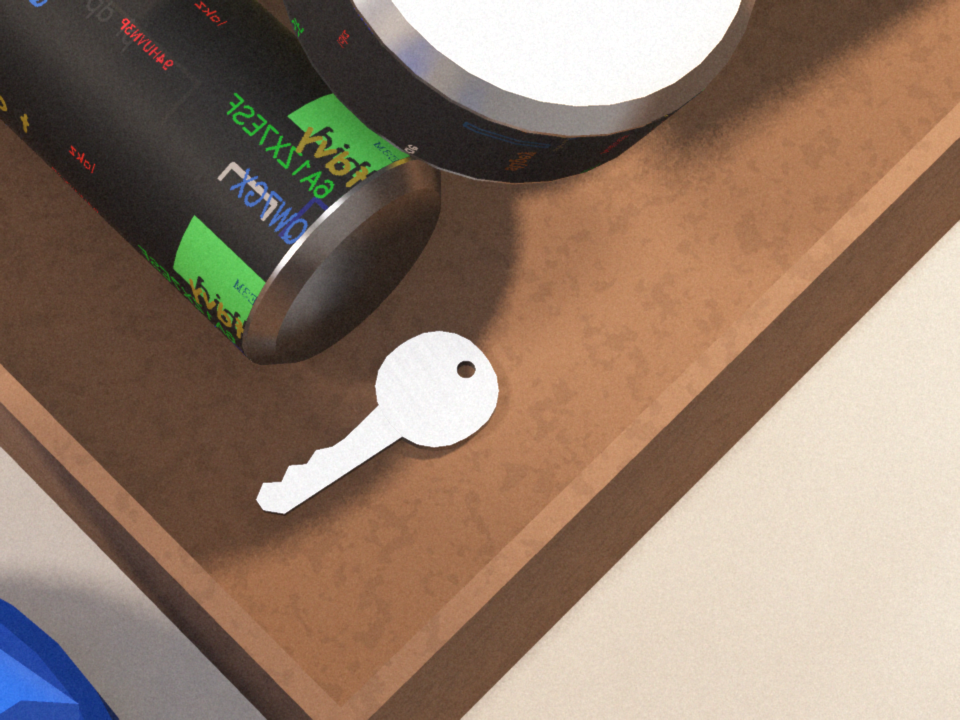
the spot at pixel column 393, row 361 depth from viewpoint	43.0 cm.
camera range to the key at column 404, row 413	42.6 cm.
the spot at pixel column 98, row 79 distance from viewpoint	40.0 cm.
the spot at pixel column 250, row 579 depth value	41.7 cm.
